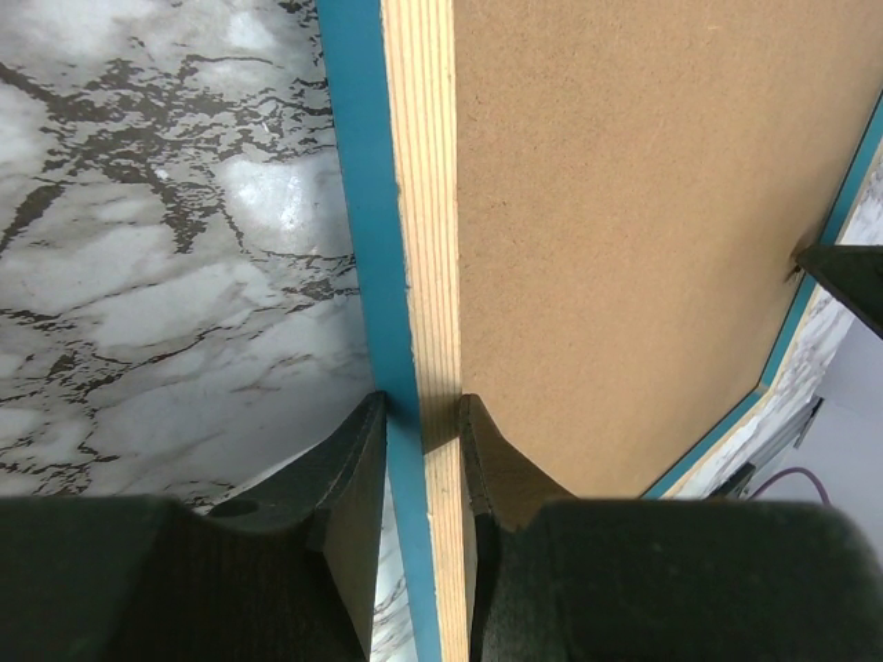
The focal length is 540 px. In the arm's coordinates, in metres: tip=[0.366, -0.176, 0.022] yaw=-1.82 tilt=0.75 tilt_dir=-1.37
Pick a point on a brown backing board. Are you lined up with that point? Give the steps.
Brown backing board: pixel (654, 151)
Spot straight below the gripper: (421, 406)
Gap right in the picture ≈ 0.101 m
Gap up in the picture ≈ 0.052 m
Picture right, in the arm's axes = (cos(yaw), sin(yaw)) = (cos(-1.82), sin(-1.82)) = (-0.247, -0.969)
Picture up, in the arm's axes = (-sin(yaw), cos(yaw)) = (0.969, -0.247)
Move = gap right * picture right + gap up * picture up = 0.101 * (-0.247, -0.969) + 0.052 * (0.969, -0.247) = (0.025, -0.111) m
Goal = tip + move = (0.366, -0.176) + (0.025, -0.111) = (0.391, -0.287) m
Length of the move = sqrt(0.025^2 + (-0.111)^2) = 0.114 m
Lined up (within 0.02 m)? 0.114 >= 0.02, so no
